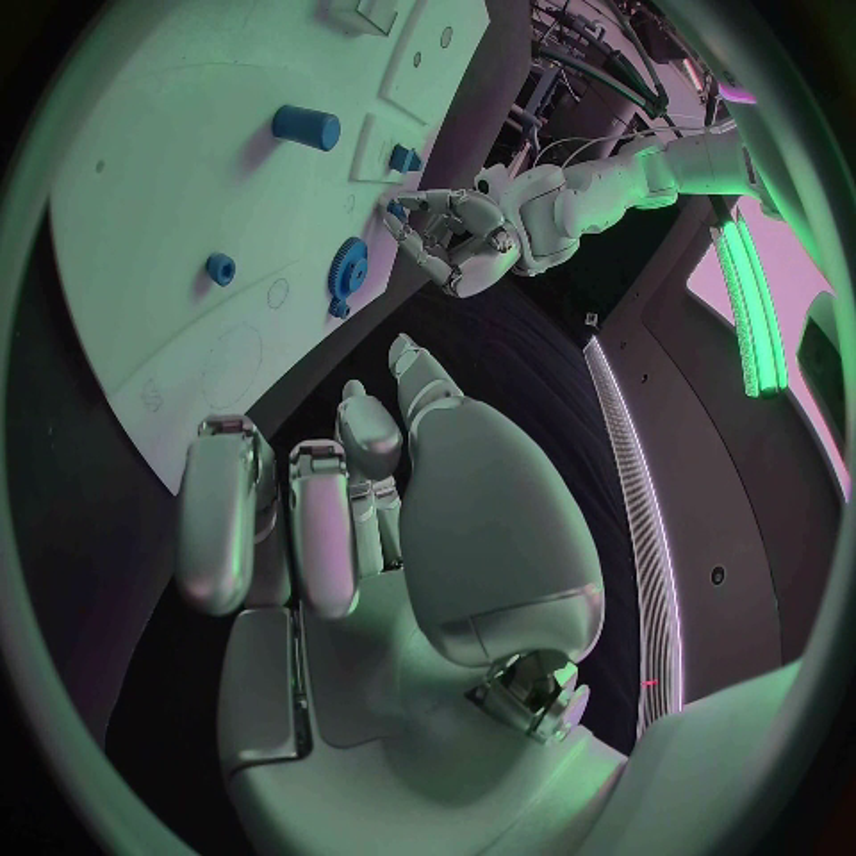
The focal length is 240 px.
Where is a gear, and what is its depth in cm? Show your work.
Position in the image: (346, 271)
Endpoints: (334, 298), (363, 241)
Apparent size = √((363 − 334)² + (298 − 241)²) = 64 px
Actual size ≈ 6.2 cm
Depth = focal length × actual size ÷ apparent size = 240 × 6.2 ÷ 64 = 23.2 cm
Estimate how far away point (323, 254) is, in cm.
20.0
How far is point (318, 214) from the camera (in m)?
0.162
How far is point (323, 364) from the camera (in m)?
0.343
